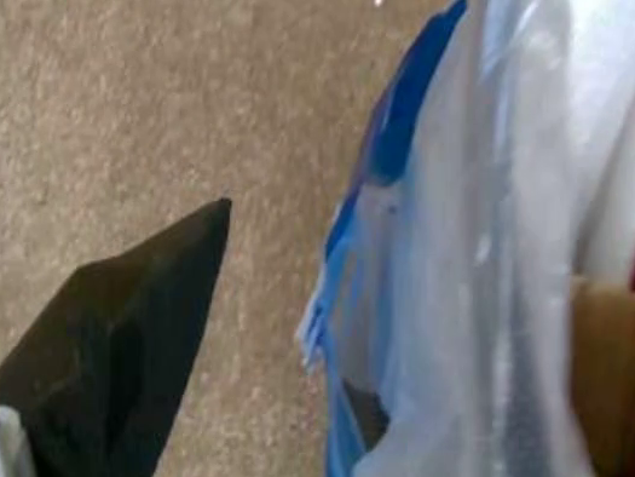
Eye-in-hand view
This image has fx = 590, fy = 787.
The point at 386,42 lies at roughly 15.3 in from the camera.
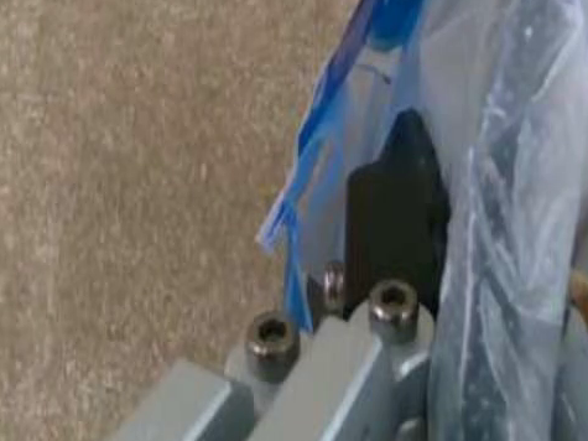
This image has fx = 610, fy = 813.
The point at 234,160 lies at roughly 16.3 in from the camera.
